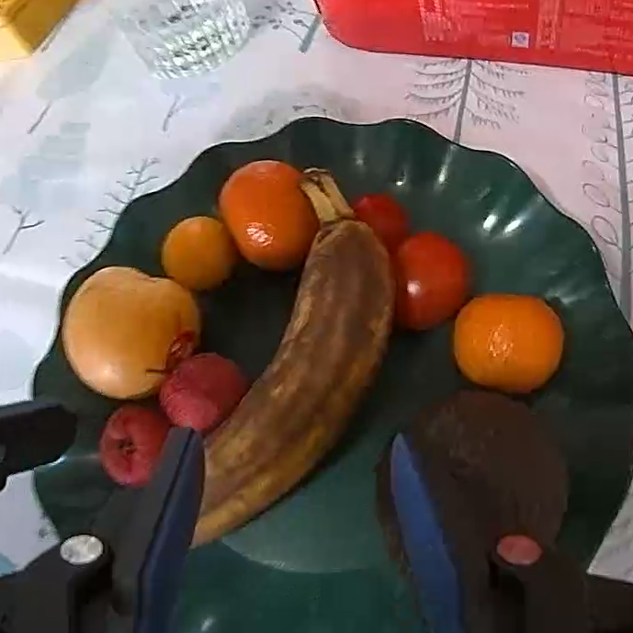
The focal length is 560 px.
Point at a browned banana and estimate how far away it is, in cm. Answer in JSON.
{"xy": [314, 363], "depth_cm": 18.4}
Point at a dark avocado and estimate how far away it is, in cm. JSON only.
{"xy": [489, 455], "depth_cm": 14.5}
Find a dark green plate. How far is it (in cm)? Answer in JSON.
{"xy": [535, 234], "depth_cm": 21.0}
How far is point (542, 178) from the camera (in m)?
0.244
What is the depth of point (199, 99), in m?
0.320
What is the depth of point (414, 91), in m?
0.284
